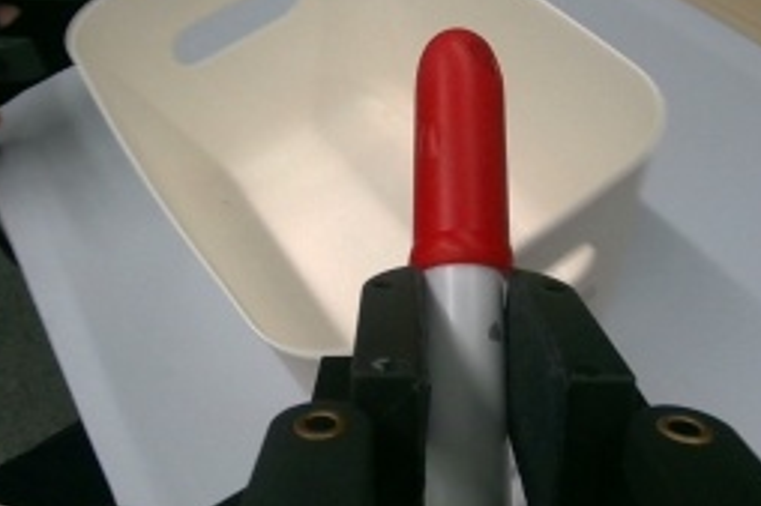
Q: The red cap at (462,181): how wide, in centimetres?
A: 1.7 centimetres
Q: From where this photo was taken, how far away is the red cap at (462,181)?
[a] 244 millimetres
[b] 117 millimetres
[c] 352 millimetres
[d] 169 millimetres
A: b
